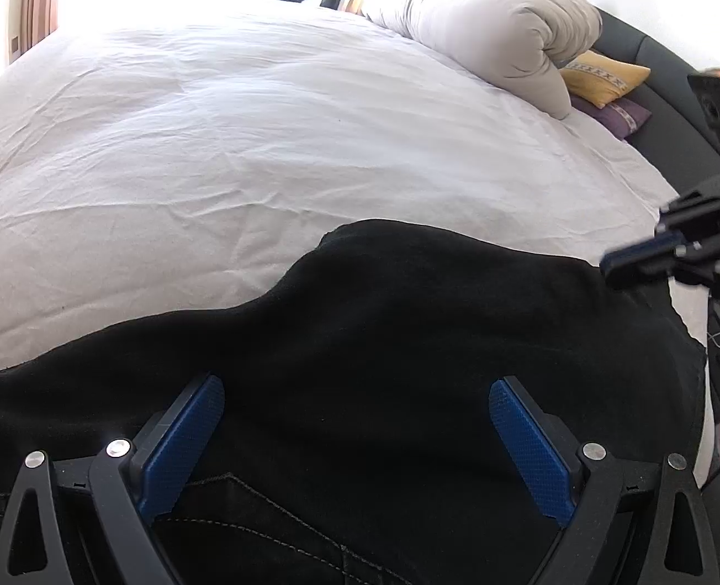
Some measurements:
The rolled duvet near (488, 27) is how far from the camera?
30.7 inches
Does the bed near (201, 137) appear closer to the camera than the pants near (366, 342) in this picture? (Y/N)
N
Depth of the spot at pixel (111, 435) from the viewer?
3.3 inches
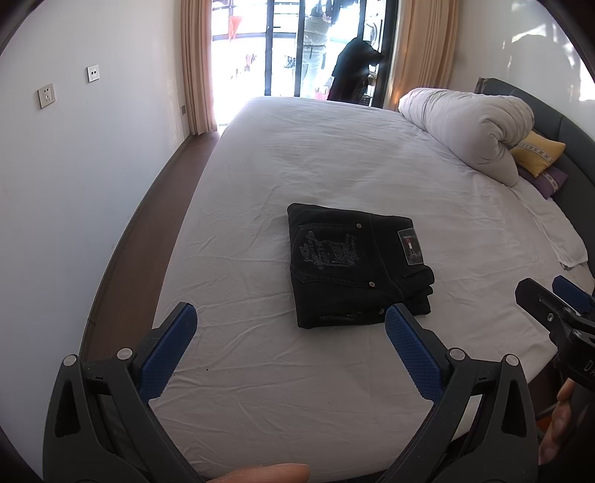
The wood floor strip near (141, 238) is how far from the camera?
57.6 inches
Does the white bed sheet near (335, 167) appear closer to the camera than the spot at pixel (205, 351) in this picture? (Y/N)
N
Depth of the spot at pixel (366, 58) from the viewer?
67.3 inches
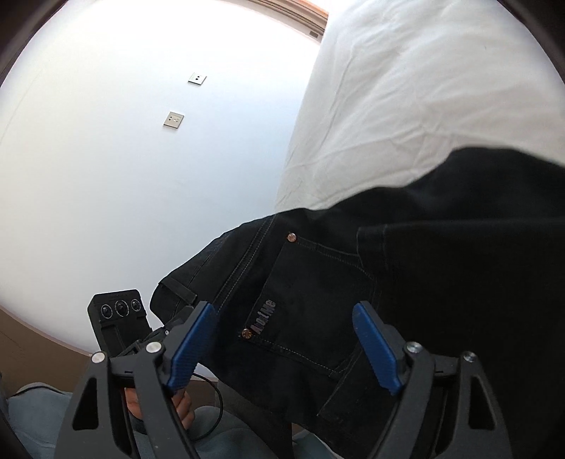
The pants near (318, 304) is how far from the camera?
7.3 inches
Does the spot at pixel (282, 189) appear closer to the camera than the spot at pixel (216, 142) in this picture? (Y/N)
Y
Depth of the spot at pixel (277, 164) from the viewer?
47.9 inches
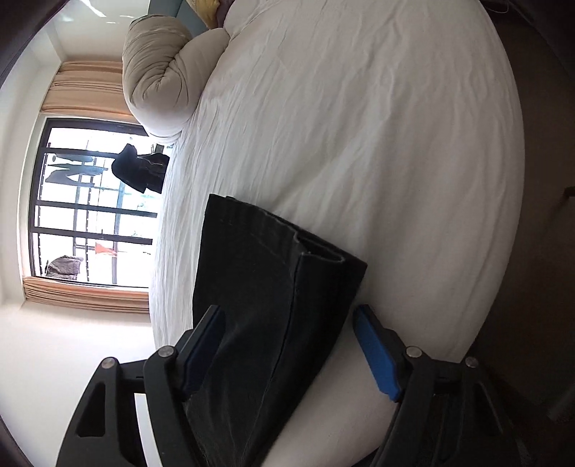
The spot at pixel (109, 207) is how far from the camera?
90.3 inches
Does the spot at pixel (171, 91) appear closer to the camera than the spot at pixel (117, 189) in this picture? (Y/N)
Y
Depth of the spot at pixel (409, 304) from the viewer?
3.5 inches
